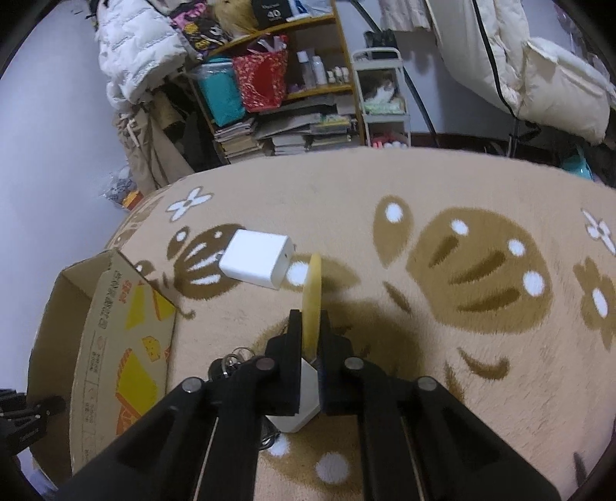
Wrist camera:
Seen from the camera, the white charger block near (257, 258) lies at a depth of 226 millimeters.
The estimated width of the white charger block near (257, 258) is 68 millimeters.
